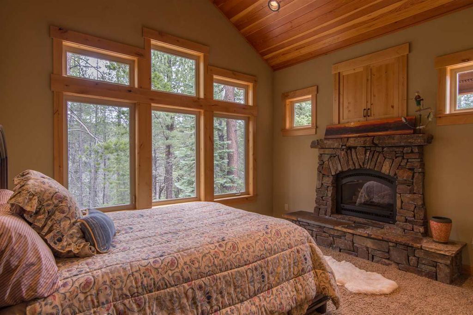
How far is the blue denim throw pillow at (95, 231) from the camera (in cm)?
153.1
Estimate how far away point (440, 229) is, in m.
2.836
